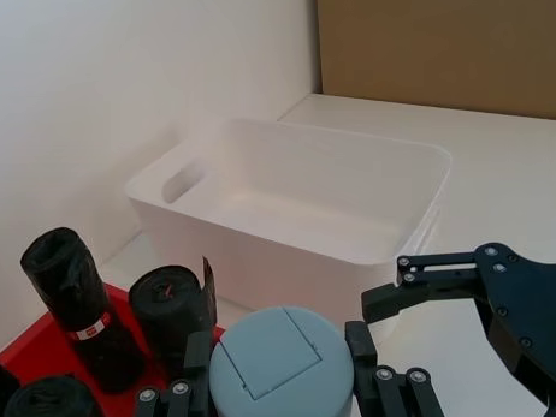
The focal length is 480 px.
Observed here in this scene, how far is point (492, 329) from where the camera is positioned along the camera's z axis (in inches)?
8.60

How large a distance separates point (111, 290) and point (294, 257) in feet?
0.568

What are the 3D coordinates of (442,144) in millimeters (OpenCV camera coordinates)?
(244, -95, 712)

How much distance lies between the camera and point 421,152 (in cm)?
49.2

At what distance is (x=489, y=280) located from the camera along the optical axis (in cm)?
22.3

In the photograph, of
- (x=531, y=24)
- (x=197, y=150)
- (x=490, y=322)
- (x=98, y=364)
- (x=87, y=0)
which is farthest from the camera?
(x=531, y=24)

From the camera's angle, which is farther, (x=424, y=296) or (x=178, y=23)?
(x=178, y=23)

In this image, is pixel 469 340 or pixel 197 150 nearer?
pixel 469 340

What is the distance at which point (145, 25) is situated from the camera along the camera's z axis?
0.551m

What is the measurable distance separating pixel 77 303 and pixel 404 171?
0.349 metres

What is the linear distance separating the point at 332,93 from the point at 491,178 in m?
0.371

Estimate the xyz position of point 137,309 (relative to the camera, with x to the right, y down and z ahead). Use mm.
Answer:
(-83, 60, 280)

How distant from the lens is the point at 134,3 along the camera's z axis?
1.741 feet

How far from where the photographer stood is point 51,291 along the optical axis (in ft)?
1.077

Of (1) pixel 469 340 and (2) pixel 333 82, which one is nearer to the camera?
(1) pixel 469 340

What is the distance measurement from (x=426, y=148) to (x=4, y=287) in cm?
45.0

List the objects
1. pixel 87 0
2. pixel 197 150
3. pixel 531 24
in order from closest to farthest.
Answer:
pixel 87 0, pixel 197 150, pixel 531 24

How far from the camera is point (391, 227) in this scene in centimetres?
55.3

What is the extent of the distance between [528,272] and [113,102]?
1.522ft

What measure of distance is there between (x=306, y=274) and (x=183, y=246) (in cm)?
14.4

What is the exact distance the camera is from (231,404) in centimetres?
16.1

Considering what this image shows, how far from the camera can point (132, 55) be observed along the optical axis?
545mm

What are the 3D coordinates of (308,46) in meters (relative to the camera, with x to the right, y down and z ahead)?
(0.057, -0.306, 0.886)
